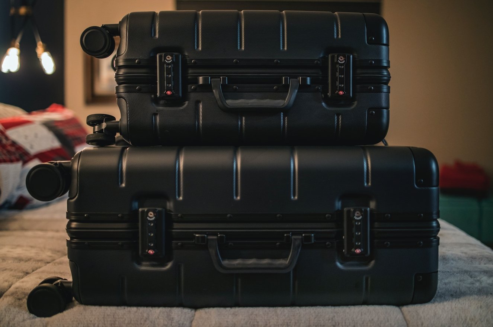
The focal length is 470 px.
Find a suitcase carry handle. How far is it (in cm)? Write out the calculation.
Position in the image: (254, 262)
Edge pixels: (212, 258), (297, 260)
Apparent size = √((297 − 212)² + (260 − 258)²) = 85 px
Actual size ≈ 13.2 cm
Depth = focal length × actual size / apparent size = 470 × 13.2 / 85 = 73.0 cm
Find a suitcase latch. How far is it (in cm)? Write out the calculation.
Position in the image: (151, 233)
Edge pixels: (151, 207), (152, 258)
Apparent size = √((152 − 151)² + (258 − 207)²) = 51 px
Actual size ≈ 8.0 cm
Depth = focal length × actual size / apparent size = 470 × 8.0 / 51 = 73.7 cm
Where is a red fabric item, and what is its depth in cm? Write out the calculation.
Position in the image: (464, 177)
Edge pixels: (439, 174), (489, 180)
Apparent size = √((489 − 439)² + (180 − 174)²) = 50 px
Actual size ≈ 19.4 cm
Depth = focal length × actual size / apparent size = 470 × 19.4 / 50 = 182.4 cm
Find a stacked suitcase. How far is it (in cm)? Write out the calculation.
Position in the image: (245, 170)
Edge pixels: (29, 175), (434, 164)
Apparent size = √((434 − 29)² + (175 − 164)²) = 405 px
Actual size ≈ 64.8 cm
Depth = focal length × actual size / apparent size = 470 × 64.8 / 405 = 75.2 cm
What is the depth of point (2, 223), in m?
1.051
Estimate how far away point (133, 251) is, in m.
0.745
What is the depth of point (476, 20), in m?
1.944
